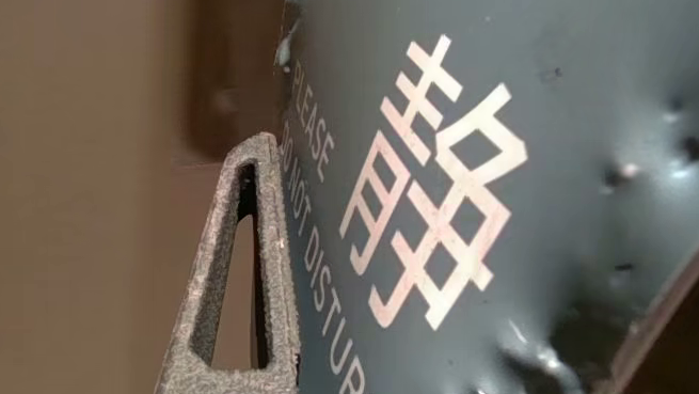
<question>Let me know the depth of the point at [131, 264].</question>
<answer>Roughly 30.1 centimeters from the viewpoint.</answer>
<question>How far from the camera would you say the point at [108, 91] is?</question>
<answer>Around 25.0 centimeters.</answer>
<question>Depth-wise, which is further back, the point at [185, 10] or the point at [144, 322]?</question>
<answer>The point at [144, 322].</answer>
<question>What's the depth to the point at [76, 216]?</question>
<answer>The camera is 27.4 centimeters from the point at [76, 216].</answer>
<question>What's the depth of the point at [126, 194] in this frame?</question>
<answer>Approximately 27.9 centimeters.</answer>
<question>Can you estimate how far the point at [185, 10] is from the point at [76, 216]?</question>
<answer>I'd say 9.8 centimeters.</answer>
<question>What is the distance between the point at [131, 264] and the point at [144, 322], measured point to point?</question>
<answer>Best guess: 3.9 centimeters.</answer>
